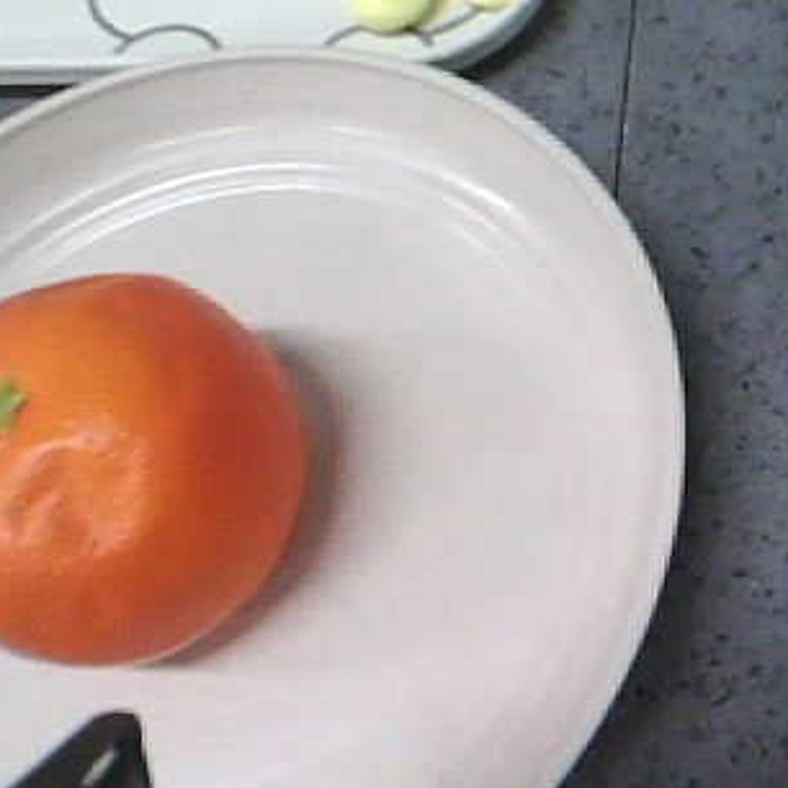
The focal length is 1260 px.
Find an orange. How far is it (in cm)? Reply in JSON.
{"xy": [101, 446], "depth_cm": 20.4}
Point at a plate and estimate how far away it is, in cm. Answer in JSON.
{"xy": [449, 287], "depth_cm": 27.0}
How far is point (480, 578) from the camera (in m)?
0.238
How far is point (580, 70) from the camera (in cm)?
29.7
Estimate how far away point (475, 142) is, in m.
0.266
